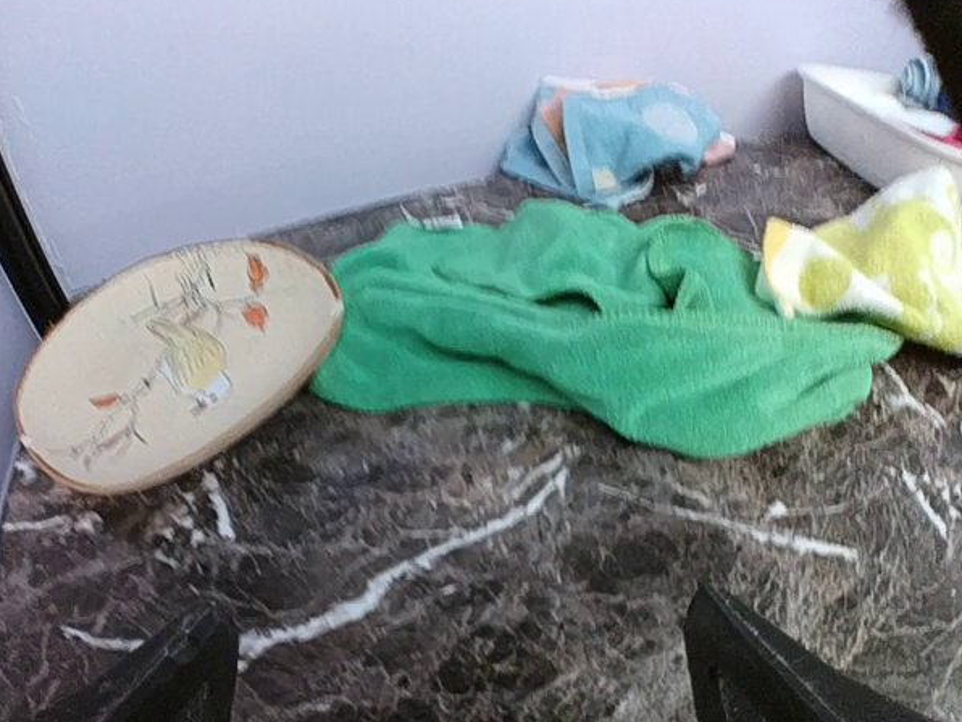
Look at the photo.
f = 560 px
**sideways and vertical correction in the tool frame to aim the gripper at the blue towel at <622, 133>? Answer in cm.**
Move 12.0 centimetres to the right and 7.4 centimetres up.

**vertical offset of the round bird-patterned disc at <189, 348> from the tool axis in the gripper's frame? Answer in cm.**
Go 3.4 centimetres down.

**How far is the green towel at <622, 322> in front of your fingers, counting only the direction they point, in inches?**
5.5 inches or so.

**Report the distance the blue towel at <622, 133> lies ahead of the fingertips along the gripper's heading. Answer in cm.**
About 33.7 centimetres, forward only.

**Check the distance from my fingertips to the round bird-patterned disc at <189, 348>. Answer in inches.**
Close to 9.9 inches.

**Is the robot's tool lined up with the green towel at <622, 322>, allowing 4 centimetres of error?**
No

